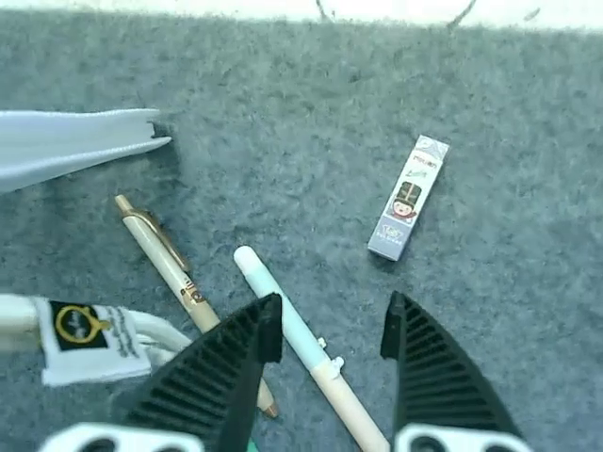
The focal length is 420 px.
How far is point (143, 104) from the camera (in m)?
0.248
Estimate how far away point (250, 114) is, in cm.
23.7
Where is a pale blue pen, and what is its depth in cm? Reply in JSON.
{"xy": [259, 279], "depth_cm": 21.5}
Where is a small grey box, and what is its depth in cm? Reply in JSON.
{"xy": [406, 202], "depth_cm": 20.1}
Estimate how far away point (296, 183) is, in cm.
22.8
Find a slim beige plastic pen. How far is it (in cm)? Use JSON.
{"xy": [162, 253], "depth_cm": 22.7}
